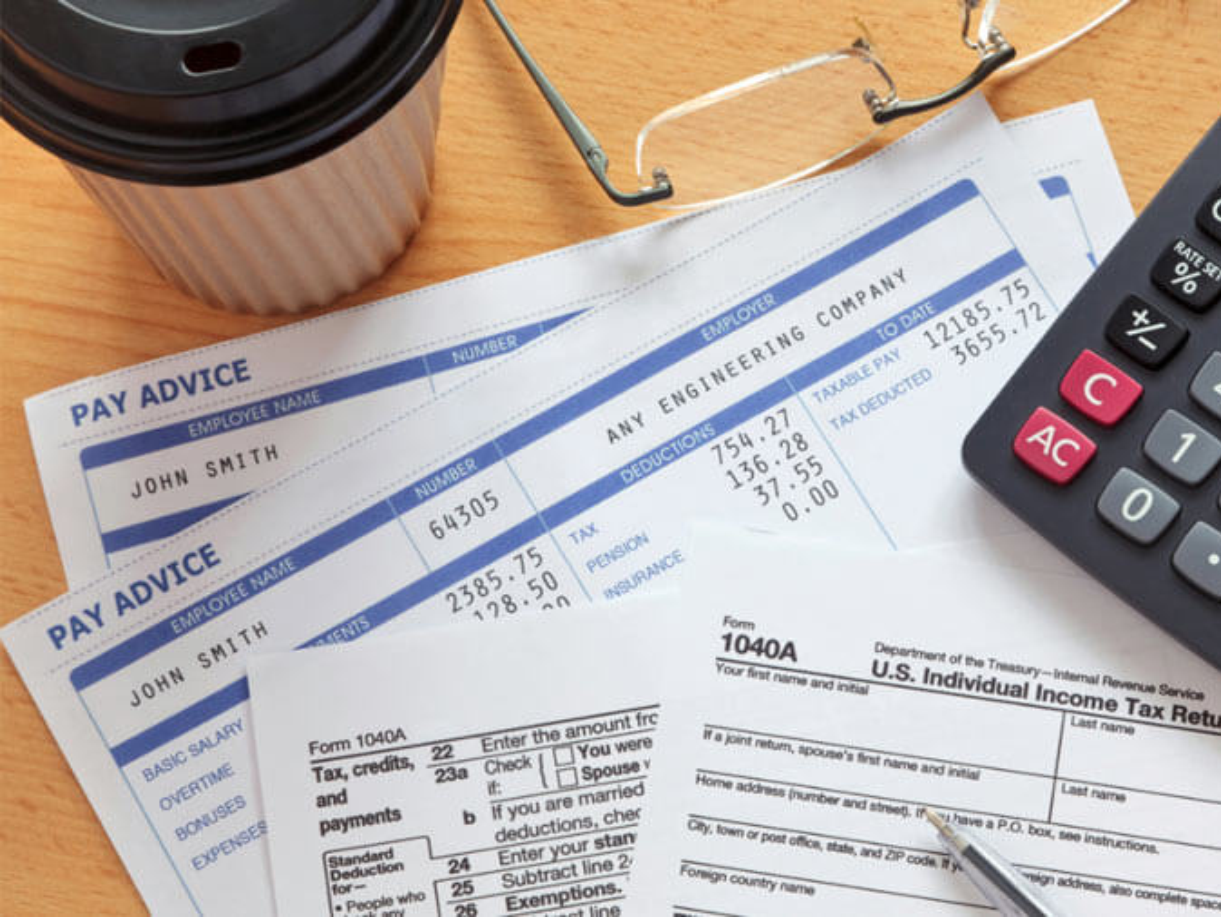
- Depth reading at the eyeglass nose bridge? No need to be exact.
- 439 mm
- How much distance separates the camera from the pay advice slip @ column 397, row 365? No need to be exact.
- 432 mm
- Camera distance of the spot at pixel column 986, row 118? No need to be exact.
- 443 mm
